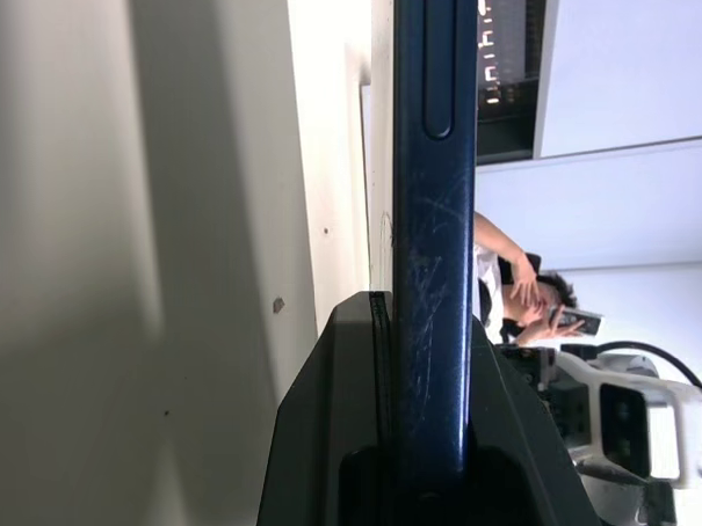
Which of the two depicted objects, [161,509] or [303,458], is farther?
[161,509]

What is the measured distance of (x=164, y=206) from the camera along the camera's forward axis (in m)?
0.100

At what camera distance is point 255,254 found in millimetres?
141

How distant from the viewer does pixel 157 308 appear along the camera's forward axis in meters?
0.096

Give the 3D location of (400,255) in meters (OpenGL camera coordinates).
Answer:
(0.007, 0.001, -0.060)

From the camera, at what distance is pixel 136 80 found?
0.311 feet

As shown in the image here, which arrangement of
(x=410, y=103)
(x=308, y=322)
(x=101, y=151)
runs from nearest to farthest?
(x=410, y=103), (x=101, y=151), (x=308, y=322)

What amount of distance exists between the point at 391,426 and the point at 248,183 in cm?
9.8

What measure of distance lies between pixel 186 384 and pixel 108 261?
0.033m

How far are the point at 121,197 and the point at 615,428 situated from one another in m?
0.249

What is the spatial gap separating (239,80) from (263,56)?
0.024m

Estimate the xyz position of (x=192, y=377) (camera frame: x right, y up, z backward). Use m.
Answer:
(-0.036, -0.026, -0.103)

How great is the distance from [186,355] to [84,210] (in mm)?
39

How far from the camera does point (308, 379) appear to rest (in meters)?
0.072

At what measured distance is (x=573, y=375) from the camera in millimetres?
258

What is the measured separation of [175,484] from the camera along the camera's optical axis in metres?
0.094

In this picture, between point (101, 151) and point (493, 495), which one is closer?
point (493, 495)

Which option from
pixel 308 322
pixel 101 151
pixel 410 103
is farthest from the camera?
pixel 308 322

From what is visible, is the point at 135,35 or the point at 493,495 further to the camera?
the point at 135,35

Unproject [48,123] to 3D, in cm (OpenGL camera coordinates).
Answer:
(-5.0, 2.3, -7.5)

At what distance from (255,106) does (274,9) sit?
0.147ft

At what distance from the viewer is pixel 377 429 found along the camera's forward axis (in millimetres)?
63

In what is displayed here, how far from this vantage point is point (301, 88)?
0.190m
